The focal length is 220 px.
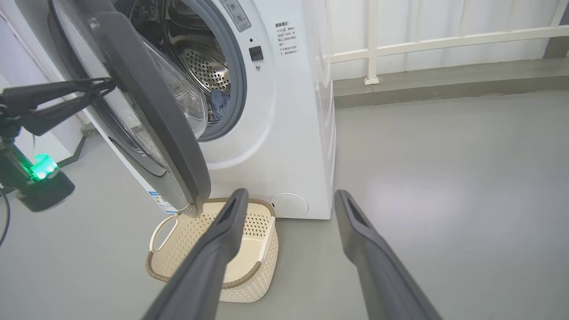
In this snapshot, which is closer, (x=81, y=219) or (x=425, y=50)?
(x=81, y=219)

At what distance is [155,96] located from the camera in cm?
18.7

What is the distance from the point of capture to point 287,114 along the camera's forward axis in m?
0.399

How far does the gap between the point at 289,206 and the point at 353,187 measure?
22.9cm

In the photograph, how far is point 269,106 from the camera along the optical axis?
0.413 m

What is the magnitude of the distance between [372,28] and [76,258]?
4.541 ft

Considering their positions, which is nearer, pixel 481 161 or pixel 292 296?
pixel 292 296

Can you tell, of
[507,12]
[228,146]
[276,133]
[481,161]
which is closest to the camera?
[276,133]

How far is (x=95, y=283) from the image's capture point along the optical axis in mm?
588

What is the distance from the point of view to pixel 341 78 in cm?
109.2

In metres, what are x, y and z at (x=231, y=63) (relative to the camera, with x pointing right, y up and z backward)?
(-0.092, 0.168, -0.378)

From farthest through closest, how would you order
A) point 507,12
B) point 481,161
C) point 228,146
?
point 507,12, point 481,161, point 228,146

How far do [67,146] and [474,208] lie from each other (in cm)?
189.7

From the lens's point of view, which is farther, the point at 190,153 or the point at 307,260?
the point at 307,260

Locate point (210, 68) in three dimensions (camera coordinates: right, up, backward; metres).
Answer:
(-0.233, 0.290, -0.685)

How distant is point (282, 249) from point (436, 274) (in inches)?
13.09

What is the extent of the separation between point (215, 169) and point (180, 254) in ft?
0.752

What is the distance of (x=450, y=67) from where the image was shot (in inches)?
41.41

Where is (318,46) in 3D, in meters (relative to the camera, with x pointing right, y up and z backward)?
(0.064, 0.213, -0.404)

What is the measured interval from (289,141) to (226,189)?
239 mm

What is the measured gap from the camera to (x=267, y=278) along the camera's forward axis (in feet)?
1.450

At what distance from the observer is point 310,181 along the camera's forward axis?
48.9 cm

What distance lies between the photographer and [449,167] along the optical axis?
64.9cm
